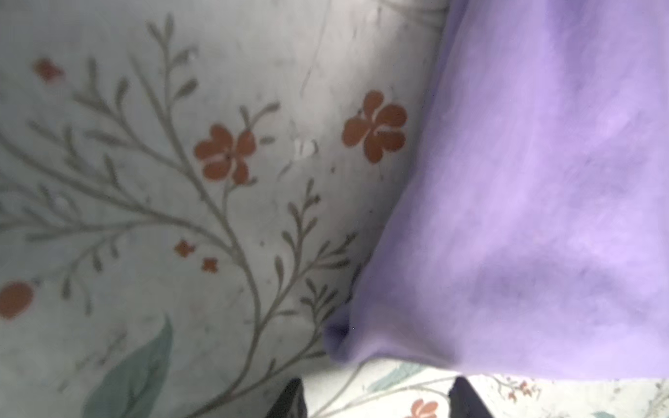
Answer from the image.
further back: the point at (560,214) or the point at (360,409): The point at (360,409)
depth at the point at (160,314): 0.084 metres
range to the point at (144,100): 0.072 metres
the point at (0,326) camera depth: 0.077 metres
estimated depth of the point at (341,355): 0.097 metres
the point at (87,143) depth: 0.071 metres
